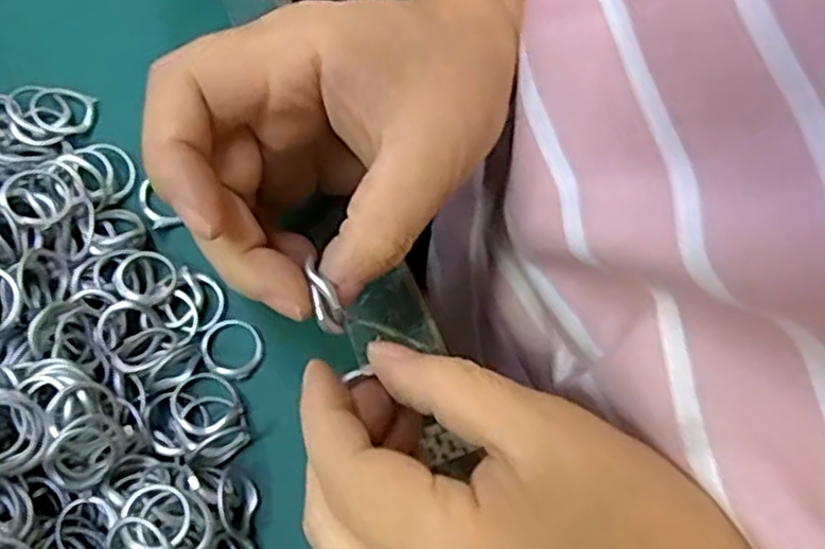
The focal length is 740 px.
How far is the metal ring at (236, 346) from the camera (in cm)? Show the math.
Edge pixels: (200, 349), (264, 349)
Real size ≈ 2.2 cm
Apparent size = 264 − 200 = 64 px
Distance = focal length × real size ÷ apparent size = 740 × 2.2 ÷ 64 = 25.4 cm
